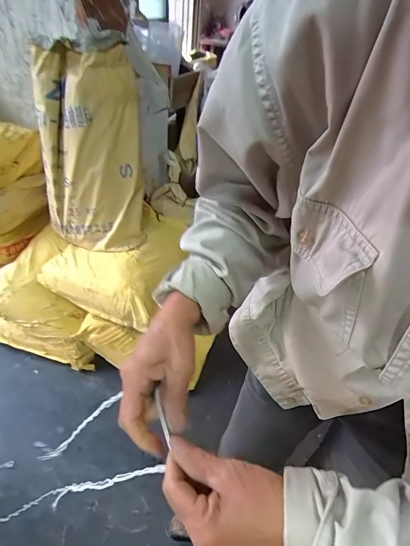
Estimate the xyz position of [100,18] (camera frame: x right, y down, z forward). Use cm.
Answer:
(-39.9, -97.1, 126.1)

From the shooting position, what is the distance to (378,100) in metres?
0.170

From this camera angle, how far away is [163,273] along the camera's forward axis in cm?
129.2

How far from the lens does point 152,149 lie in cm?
155.7

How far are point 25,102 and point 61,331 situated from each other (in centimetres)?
134.3

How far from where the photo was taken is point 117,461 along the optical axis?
1.040m

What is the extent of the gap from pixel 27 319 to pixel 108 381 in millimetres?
393

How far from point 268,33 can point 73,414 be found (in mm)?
1286

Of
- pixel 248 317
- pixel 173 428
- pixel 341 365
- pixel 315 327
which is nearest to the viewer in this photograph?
pixel 173 428

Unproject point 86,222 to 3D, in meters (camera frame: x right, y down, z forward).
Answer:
(-0.456, -0.196, 1.281)

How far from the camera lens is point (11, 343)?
136.4cm

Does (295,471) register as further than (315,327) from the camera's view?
No

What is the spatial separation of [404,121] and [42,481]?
1.230 meters

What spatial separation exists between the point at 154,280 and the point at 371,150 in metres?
1.095

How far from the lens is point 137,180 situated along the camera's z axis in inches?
50.43

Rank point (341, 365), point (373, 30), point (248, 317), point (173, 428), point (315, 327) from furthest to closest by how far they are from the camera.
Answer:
point (248, 317), point (315, 327), point (341, 365), point (173, 428), point (373, 30)

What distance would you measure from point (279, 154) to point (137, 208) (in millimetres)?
1142

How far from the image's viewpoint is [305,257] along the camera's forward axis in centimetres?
25.9

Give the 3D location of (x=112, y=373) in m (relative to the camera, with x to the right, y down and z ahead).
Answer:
(-0.368, 0.399, 1.315)

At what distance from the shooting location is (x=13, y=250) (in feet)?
5.139

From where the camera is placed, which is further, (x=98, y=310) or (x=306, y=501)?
(x=98, y=310)

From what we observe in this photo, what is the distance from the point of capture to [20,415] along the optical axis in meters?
1.150

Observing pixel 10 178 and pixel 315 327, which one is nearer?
pixel 315 327
